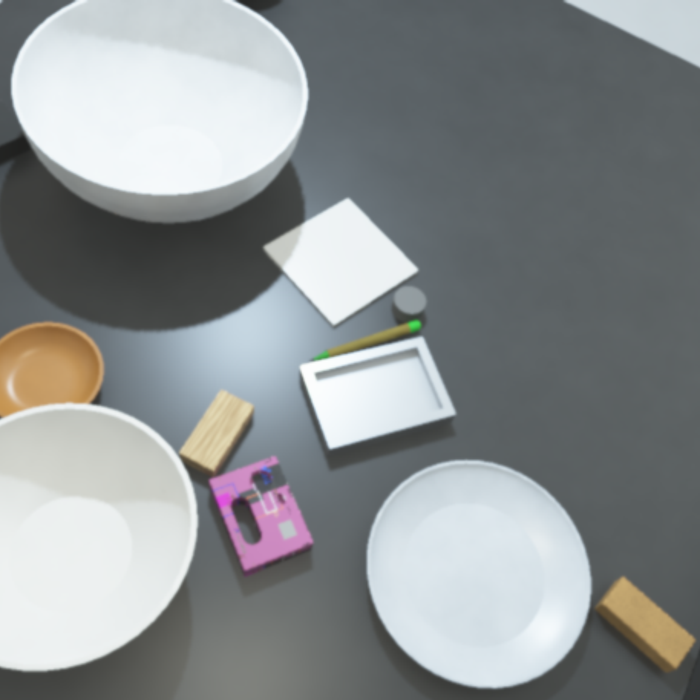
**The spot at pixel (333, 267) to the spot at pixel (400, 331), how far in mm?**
91 mm

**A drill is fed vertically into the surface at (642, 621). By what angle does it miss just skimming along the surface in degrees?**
90°

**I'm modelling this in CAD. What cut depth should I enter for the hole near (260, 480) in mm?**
7 mm

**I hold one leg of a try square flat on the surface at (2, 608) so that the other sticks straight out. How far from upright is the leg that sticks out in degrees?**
42°

